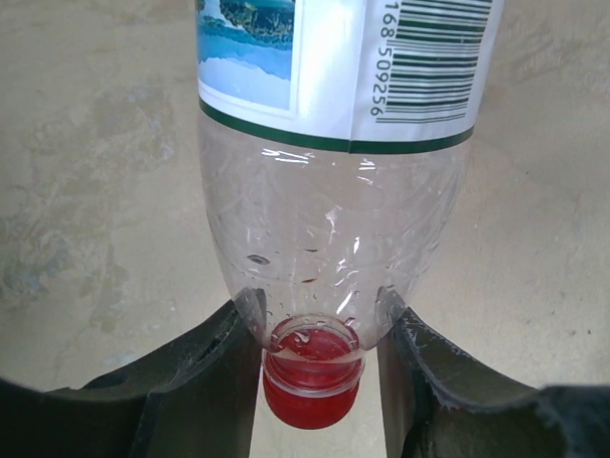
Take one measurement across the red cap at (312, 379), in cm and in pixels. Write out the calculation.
Real size ≈ 2.6 cm
Opposite edges: (263, 379), (358, 379)
Size in pixels = 358 − 263 = 95 px
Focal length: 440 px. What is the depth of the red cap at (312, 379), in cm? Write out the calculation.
Depth = focal length × real size ÷ size in pixels = 440 × 2.6 ÷ 95 = 12.0 cm
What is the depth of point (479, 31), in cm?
7.4
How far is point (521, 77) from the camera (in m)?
0.345
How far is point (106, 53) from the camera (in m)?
0.387
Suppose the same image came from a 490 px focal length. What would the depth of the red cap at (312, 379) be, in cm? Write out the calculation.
Depth = focal length × real size ÷ size in pixels = 490 × 2.6 ÷ 95 = 13.4 cm
